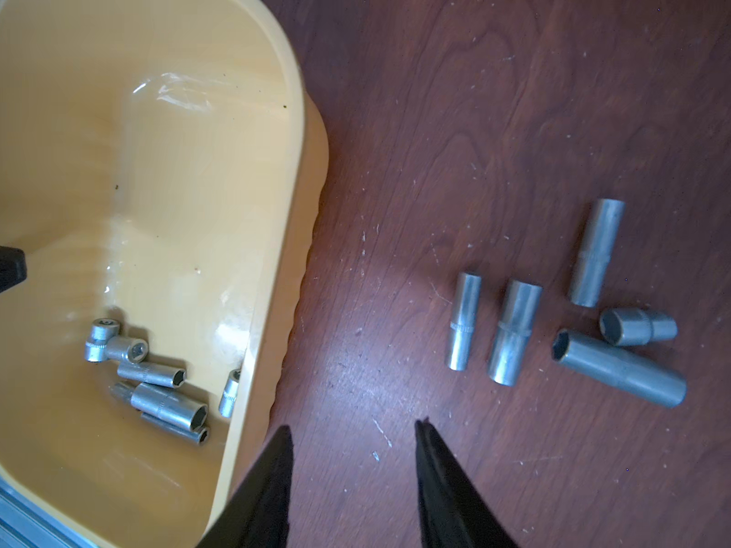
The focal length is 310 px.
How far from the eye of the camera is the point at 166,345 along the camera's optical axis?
20.2 cm

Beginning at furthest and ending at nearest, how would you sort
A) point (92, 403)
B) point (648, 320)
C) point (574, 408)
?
point (92, 403)
point (574, 408)
point (648, 320)

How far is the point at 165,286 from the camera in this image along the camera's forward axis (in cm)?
19.7

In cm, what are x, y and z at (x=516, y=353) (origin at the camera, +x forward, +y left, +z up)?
(14.7, -7.1, -3.5)

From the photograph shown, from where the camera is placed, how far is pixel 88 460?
0.19m

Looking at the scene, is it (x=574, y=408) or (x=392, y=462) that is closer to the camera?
(x=574, y=408)

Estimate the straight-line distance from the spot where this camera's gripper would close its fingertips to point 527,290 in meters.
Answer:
0.10

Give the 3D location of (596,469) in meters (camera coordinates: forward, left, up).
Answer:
(0.157, -0.115, -0.091)

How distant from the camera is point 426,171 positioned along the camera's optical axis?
15.8cm

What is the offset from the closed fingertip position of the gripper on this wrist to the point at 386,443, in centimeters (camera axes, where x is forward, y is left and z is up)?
(8.5, -1.3, -4.2)

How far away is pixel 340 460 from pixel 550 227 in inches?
6.64

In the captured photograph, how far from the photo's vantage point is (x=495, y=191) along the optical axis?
152 millimetres

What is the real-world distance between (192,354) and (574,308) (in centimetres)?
22.1

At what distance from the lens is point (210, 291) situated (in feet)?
0.62

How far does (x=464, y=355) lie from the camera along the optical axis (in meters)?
0.15

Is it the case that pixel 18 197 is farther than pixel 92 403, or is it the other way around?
pixel 92 403

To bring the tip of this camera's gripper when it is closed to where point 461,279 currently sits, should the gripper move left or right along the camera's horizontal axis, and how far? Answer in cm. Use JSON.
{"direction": "right", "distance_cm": 4.8}

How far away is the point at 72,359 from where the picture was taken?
0.661 ft

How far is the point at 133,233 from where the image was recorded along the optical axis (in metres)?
0.20

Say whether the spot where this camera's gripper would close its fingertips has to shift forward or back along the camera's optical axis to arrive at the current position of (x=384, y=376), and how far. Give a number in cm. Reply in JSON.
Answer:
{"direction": "forward", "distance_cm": 8.0}

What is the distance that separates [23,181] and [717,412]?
1.169ft

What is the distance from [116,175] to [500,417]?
0.27m

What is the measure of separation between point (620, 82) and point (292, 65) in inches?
5.61

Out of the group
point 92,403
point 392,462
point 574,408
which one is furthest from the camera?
point 92,403

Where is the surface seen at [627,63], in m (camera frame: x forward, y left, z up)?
(0.135, -0.114, 0.085)

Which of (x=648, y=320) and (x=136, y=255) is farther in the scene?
(x=136, y=255)

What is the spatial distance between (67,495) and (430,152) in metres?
0.27
